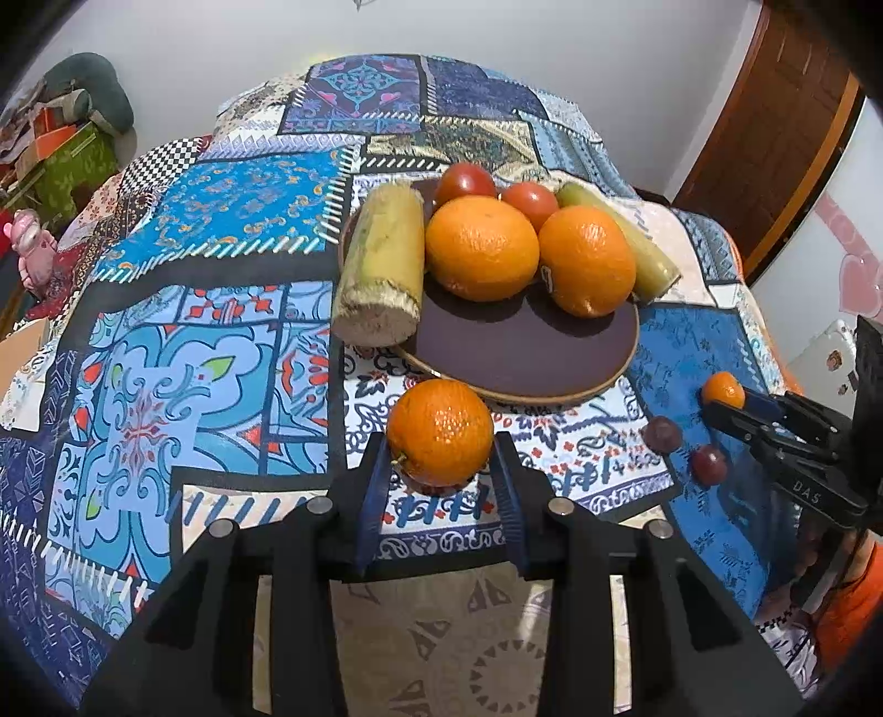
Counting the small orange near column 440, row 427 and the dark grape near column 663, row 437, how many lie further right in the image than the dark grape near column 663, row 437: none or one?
none
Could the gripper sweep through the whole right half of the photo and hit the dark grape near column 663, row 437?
yes
